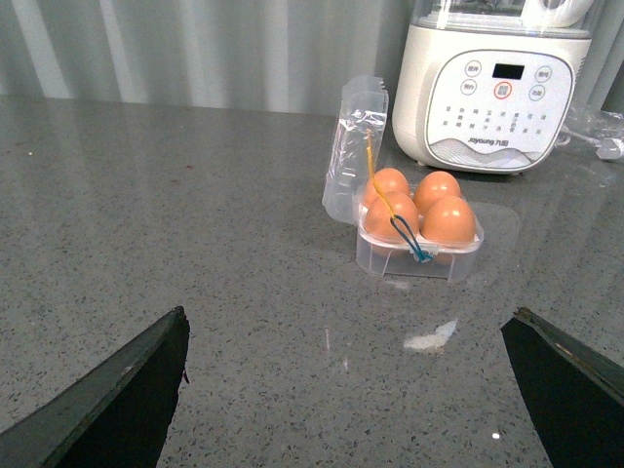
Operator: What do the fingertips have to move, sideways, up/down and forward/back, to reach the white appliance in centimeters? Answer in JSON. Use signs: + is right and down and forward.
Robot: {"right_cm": 18.4, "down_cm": -2.1, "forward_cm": 37.3}
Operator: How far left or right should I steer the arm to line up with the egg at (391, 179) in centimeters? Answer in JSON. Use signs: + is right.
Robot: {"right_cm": 5.9}
